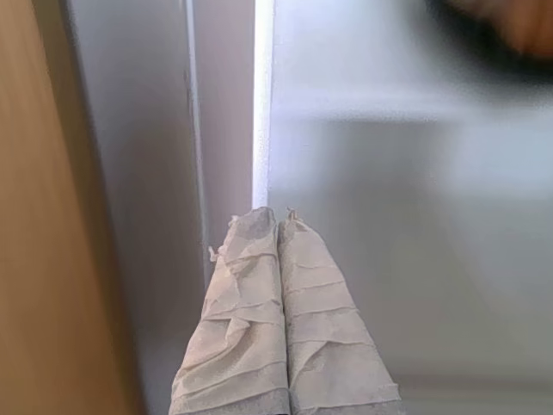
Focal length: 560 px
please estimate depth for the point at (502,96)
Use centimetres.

51.8

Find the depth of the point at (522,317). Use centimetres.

92.3

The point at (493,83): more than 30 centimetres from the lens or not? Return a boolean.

true

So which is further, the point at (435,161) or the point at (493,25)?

point at (435,161)

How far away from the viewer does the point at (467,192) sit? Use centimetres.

116.6

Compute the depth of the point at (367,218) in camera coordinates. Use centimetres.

108.0

